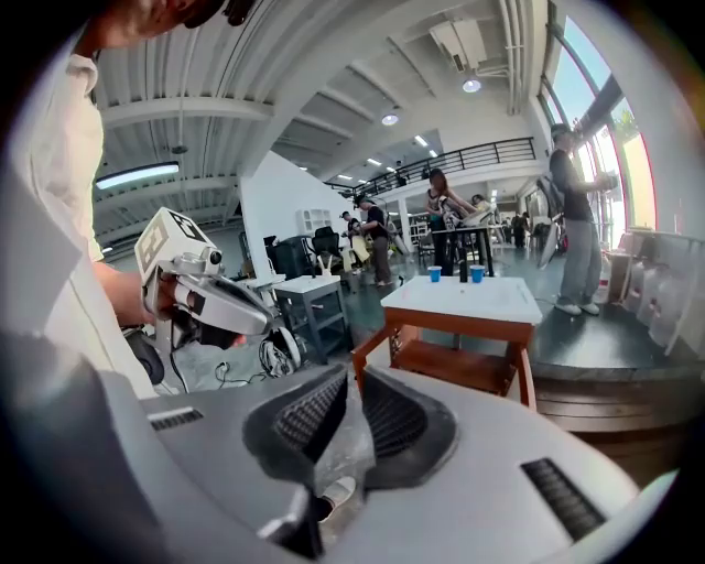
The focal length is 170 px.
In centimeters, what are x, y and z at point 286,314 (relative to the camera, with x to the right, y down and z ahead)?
(-73.8, 34.3, 171.4)

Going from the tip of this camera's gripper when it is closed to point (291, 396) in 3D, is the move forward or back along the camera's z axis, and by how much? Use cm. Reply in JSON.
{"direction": "back", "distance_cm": 4.7}

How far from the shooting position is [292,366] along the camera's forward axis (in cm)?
135.6

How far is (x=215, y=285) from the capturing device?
0.525 ft

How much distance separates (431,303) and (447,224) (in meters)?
1.477

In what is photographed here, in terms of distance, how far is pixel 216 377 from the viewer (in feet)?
4.403

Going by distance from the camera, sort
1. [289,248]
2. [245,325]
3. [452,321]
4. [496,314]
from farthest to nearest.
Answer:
[289,248]
[452,321]
[496,314]
[245,325]

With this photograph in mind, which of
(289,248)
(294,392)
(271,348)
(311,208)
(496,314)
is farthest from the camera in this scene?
(311,208)

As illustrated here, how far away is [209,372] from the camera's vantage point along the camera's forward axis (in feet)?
4.626

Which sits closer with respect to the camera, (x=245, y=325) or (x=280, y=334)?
(x=245, y=325)

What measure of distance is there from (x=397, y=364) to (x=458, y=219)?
1.671 metres

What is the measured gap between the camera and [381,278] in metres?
2.752

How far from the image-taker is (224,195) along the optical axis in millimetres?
3051

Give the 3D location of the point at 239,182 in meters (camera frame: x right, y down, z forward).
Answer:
(-2.051, -1.795, 2.338)

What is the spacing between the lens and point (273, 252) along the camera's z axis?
285.1 centimetres

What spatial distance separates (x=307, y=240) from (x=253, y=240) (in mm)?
967

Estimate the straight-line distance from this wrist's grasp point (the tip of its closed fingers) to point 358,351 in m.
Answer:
0.509

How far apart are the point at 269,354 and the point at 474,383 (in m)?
1.450

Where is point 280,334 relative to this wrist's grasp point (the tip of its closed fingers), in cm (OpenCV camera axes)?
(-67.2, 41.5, 129.8)

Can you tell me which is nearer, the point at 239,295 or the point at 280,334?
the point at 239,295

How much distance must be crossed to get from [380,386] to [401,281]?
2.740m

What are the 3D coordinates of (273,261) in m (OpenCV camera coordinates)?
(-1.512, -0.399, 2.900)

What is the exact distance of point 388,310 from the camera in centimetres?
72.3

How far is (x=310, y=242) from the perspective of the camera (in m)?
2.959

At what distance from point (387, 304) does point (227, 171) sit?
142.23 inches

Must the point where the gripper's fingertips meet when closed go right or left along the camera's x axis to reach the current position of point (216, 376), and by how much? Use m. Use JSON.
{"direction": "left", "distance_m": 1.498}

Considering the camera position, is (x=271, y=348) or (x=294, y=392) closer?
(x=294, y=392)
